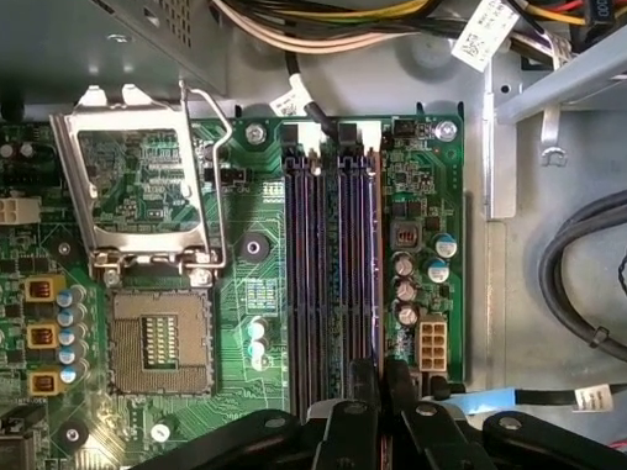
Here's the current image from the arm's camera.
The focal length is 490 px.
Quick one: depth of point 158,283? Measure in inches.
Roughly 7.6 inches.
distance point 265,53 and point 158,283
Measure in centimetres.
9.9 centimetres
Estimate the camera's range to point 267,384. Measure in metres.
Its depth is about 0.195 metres.
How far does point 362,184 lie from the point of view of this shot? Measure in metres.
It's roughly 0.177 metres from the lens.
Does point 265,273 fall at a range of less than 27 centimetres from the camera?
yes
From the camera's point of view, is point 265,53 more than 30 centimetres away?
no
